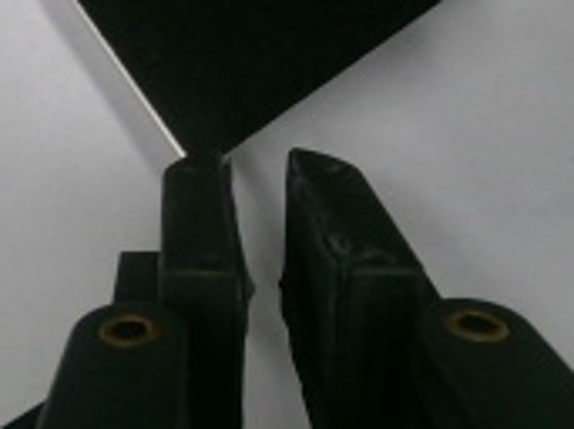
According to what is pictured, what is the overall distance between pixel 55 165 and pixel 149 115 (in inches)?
0.73

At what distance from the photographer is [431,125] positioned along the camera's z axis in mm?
123

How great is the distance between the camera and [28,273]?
0.404ft

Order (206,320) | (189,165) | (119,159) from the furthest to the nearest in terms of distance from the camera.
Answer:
1. (119,159)
2. (189,165)
3. (206,320)

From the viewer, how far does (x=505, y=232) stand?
0.13m

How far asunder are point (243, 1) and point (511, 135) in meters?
0.05

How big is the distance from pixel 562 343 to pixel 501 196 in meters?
0.03

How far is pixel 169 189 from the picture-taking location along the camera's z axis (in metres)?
0.09

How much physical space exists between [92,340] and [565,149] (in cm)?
8.9

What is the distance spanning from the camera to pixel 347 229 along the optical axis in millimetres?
80

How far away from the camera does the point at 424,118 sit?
0.12m

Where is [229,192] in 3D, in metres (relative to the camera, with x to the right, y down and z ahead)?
(-0.007, -0.003, 0.090)

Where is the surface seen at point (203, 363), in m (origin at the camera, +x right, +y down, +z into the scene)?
(-0.009, 0.015, 0.074)

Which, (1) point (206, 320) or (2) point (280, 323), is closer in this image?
(1) point (206, 320)

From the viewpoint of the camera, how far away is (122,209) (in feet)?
0.40

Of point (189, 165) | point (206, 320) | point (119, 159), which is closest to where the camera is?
point (206, 320)

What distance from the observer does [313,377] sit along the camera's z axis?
0.08 meters

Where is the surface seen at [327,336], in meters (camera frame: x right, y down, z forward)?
(0.004, 0.012, 0.077)

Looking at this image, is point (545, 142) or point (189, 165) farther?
point (545, 142)

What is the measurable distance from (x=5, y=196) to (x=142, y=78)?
0.03 m

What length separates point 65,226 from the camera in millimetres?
123

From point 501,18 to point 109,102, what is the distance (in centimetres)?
6.6
